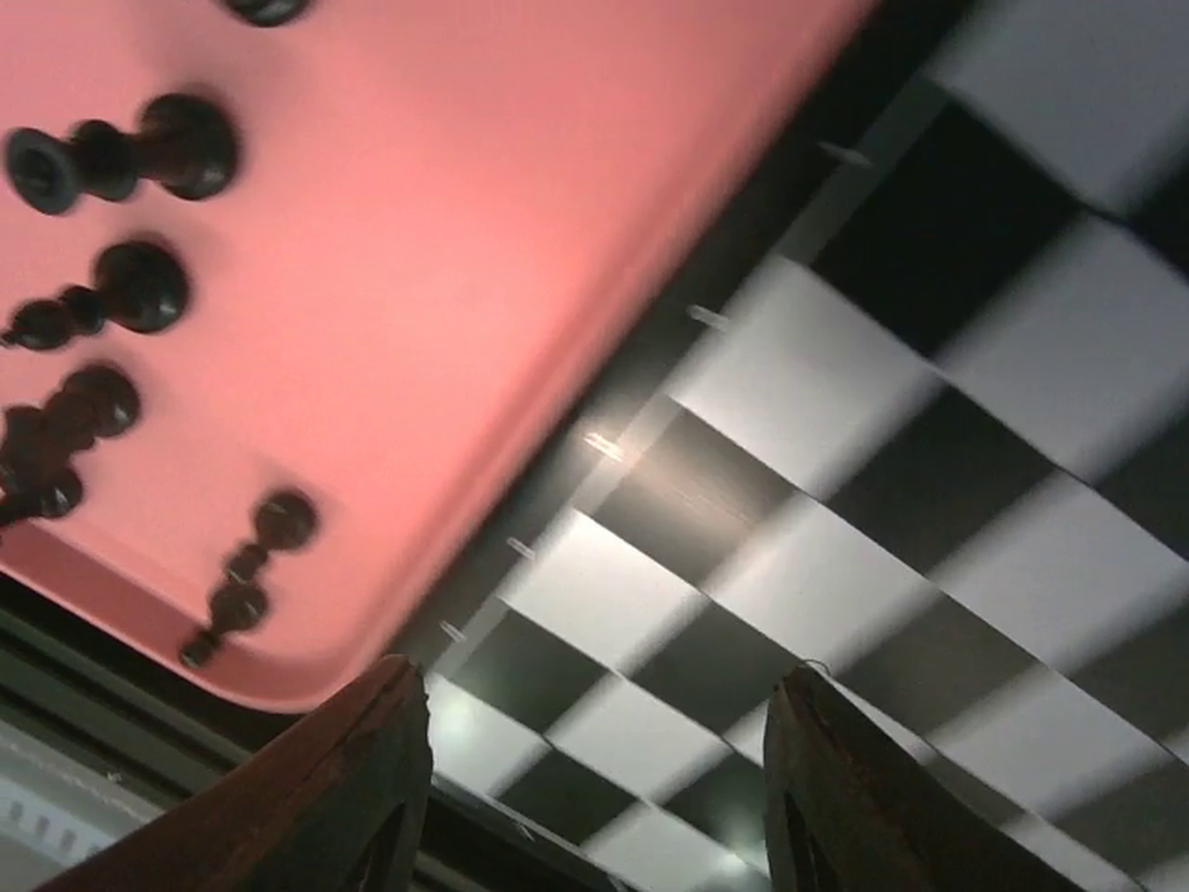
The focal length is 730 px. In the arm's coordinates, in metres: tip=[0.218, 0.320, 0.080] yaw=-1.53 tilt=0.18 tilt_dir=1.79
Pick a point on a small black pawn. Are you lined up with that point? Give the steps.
Small black pawn: at (236, 604)
Where the gripper would land: (655, 490)
Error right in the picture ≈ -0.109 m
Error up in the picture ≈ -0.051 m
Picture right, in the arm's axes = (cos(yaw), sin(yaw)) = (cos(-1.53), sin(-1.53)) = (0.041, -0.999)
Picture up, in the arm's axes = (-sin(yaw), cos(yaw)) = (0.999, 0.041)
Move = error right × picture right + error up × picture up = -0.109 × (0.041, -0.999) + (-0.051) × (0.999, 0.041) = (-0.055, 0.107) m
New position = tip + move = (0.218, 0.320) + (-0.055, 0.107) = (0.163, 0.427) m
Distance to move = √((-0.055)² + 0.107²) = 0.120 m
Lined up (within 0.02 m)? 0.120 ≥ 0.02, so no
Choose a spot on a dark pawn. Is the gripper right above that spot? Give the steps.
Dark pawn: at (138, 292)
Where the gripper would land: (655, 490)
Error right in the picture ≈ -0.107 m
Error up in the picture ≈ 0.034 m
Picture right, in the arm's axes = (cos(yaw), sin(yaw)) = (cos(-1.53), sin(-1.53)) = (0.041, -0.999)
Picture up, in the arm's axes = (-sin(yaw), cos(yaw)) = (0.999, 0.041)
Move = error right × picture right + error up × picture up = -0.107 × (0.041, -0.999) + 0.034 × (0.999, 0.041) = (0.030, 0.108) m
New position = tip + move = (0.218, 0.320) + (0.030, 0.108) = (0.248, 0.428) m
Distance to move = √(0.030² + 0.108²) = 0.112 m
Lined up (within 0.02 m)? 0.112 ≥ 0.02, so no
